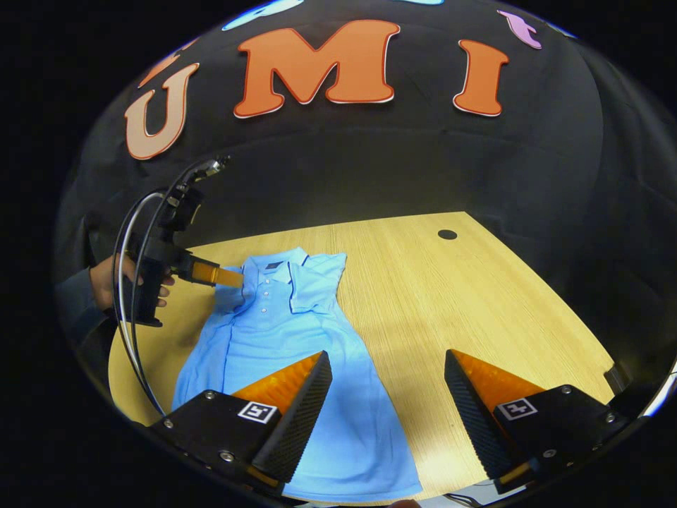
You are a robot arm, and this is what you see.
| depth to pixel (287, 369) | 0.118 m |
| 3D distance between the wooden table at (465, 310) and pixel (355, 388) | 0.222 m |
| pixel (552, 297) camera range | 0.275 m |
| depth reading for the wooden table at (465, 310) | 0.312 m |
